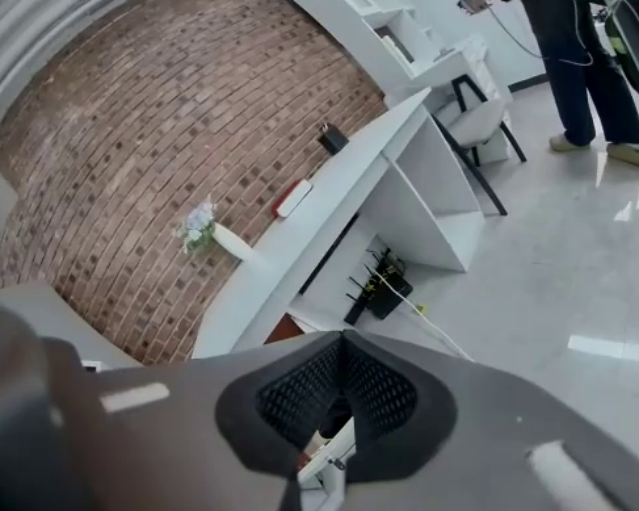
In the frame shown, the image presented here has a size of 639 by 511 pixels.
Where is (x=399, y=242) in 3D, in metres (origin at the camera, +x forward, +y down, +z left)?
(1.030, -0.068, -0.437)

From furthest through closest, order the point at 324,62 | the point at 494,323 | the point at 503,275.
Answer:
the point at 324,62 → the point at 503,275 → the point at 494,323

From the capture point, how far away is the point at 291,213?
0.745 meters

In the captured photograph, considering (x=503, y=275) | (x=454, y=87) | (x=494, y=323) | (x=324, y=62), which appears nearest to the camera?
(x=494, y=323)

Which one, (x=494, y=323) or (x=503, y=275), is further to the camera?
(x=503, y=275)

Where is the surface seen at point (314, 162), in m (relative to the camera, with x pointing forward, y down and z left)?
(1.051, -0.523, 0.038)

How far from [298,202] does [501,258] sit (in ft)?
3.085

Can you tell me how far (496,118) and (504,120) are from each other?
567 mm

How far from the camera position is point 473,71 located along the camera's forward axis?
61.7cm

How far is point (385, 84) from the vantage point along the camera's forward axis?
1037 millimetres

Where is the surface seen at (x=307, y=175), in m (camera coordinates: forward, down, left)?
(1.048, -0.440, 0.071)

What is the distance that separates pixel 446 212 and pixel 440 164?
34.4 centimetres

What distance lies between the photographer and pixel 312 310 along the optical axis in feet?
2.488

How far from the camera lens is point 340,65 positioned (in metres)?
1.021

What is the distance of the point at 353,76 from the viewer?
1.071m

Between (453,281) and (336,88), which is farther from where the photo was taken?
(336,88)

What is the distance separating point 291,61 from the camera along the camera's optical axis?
897 millimetres

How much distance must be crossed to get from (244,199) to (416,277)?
1.011m

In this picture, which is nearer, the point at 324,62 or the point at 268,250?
the point at 268,250

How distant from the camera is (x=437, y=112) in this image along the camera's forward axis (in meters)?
0.936

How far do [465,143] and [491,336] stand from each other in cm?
83.5

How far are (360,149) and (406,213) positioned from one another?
1.050ft

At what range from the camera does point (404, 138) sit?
561mm
